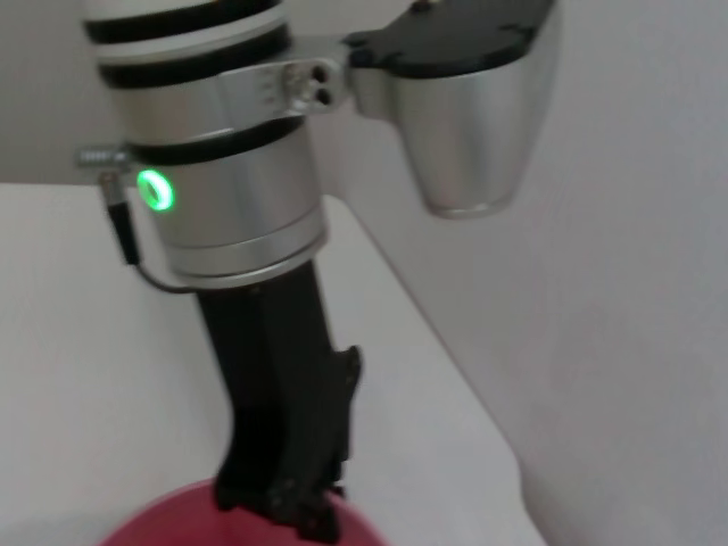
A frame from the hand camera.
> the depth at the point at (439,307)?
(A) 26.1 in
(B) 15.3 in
(A) 26.1 in
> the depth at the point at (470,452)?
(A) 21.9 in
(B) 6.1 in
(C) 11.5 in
(A) 21.9 in
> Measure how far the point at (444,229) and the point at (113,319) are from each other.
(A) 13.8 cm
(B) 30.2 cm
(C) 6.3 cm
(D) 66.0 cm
(B) 30.2 cm
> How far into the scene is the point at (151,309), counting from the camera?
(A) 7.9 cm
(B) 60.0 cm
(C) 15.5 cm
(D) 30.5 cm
(B) 60.0 cm
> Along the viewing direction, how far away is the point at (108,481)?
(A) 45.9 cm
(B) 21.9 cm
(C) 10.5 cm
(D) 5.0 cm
(A) 45.9 cm
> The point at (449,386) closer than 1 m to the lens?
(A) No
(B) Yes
(B) Yes
